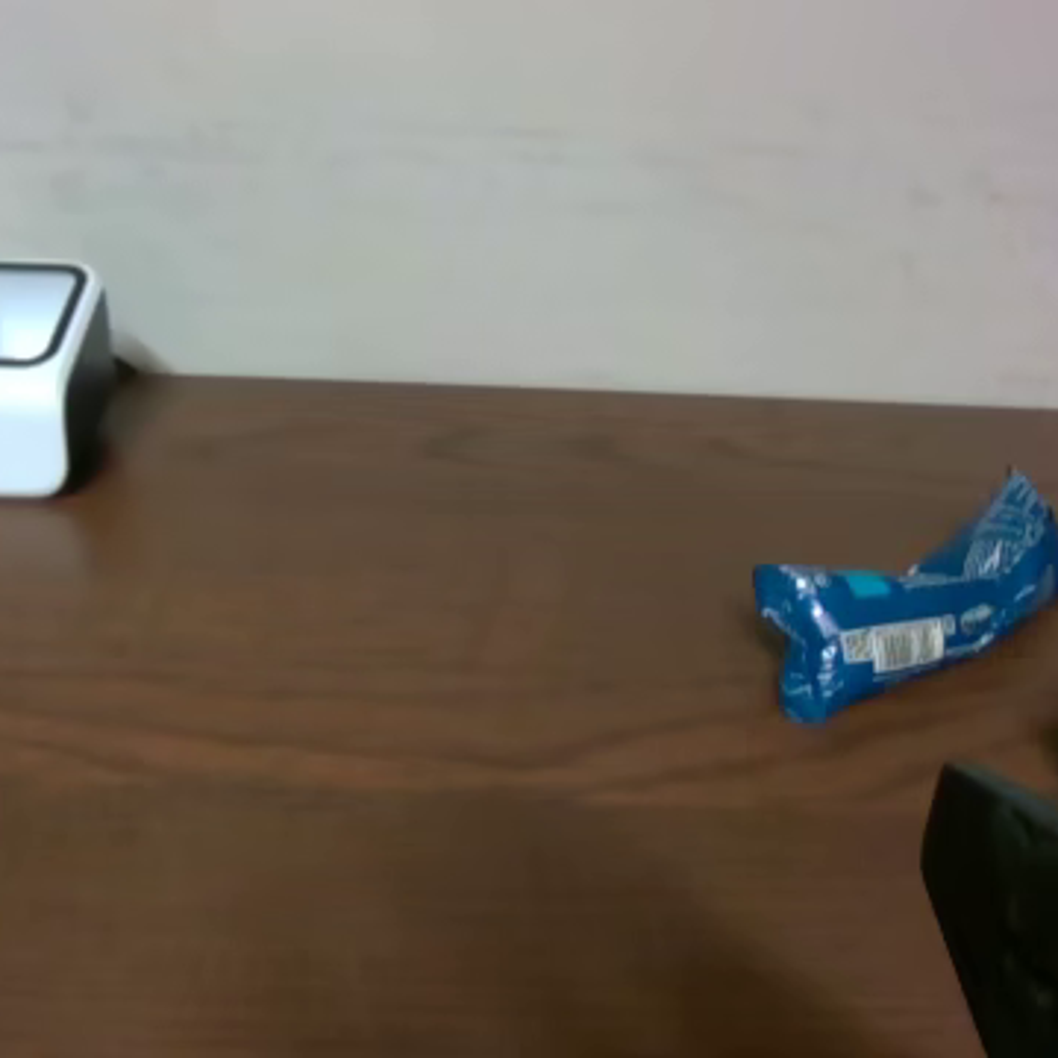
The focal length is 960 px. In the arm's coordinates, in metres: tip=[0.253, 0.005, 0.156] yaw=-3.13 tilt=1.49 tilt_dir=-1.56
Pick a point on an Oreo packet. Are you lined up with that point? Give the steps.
Oreo packet: at (880, 627)
Where the gripper would land, going straight down: below the picture
Gap right in the picture ≈ 0.179 m
Gap up in the picture ≈ 0.230 m
Picture right, in the arm's axes = (cos(yaw), sin(yaw)) = (cos(-3.13), sin(-3.13)) = (-1.000, -0.012)
Picture up, in the arm's axes = (-sin(yaw), cos(yaw)) = (0.012, -1.000)
Move = gap right · picture right + gap up · picture up = 0.179 · (-1.000, -0.012) + 0.230 · (0.012, -1.000) = (-0.176, -0.232) m
New position = tip + move = (0.253, 0.005) + (-0.176, -0.232) = (0.077, -0.227) m
Length of the move = √((-0.176)² + (-0.232)²) = 0.291 m
Lined up (within 0.02 m)? 0.291 ≥ 0.02, so no
